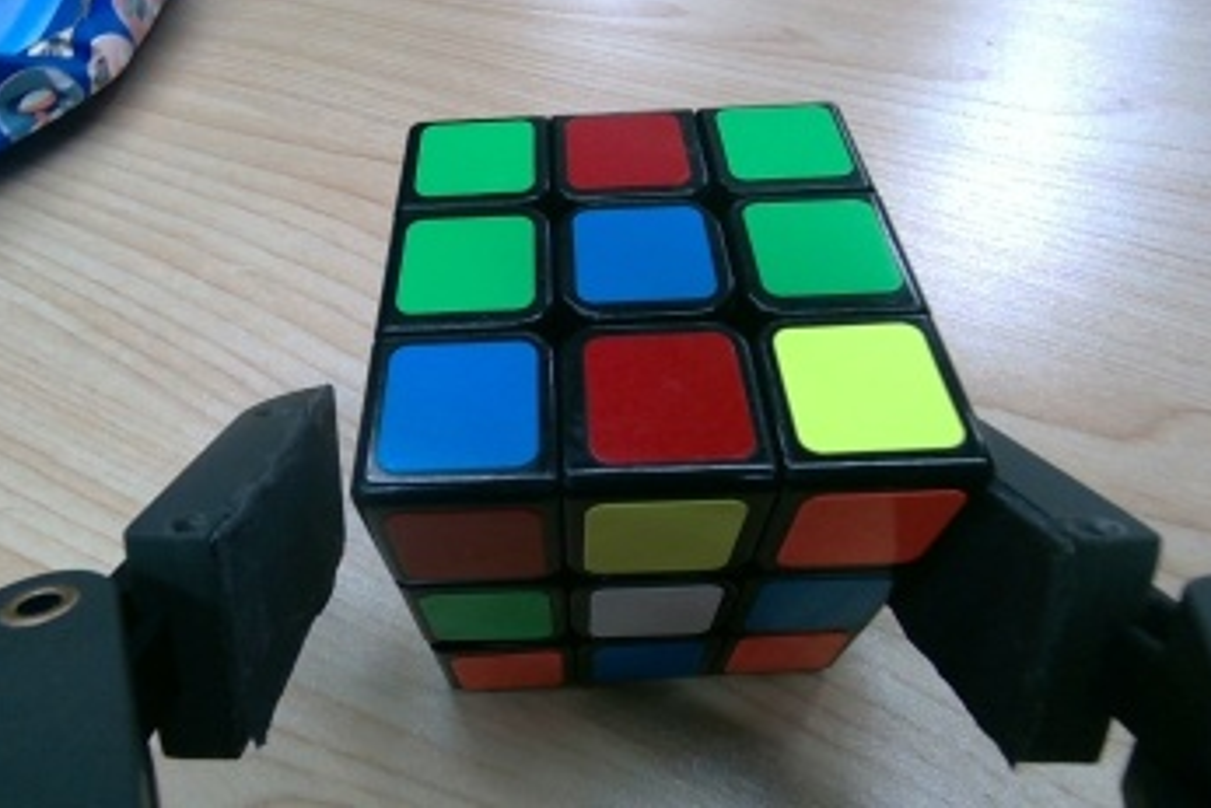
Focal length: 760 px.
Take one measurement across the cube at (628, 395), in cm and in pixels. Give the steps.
True size ≈ 5.0 cm
Edges: (367, 413), (950, 373)
Size in pixels = √((950 - 367)² + (413 - 373)²) = 584 px
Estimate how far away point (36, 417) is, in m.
0.14
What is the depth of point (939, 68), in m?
0.20
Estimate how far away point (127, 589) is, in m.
0.06
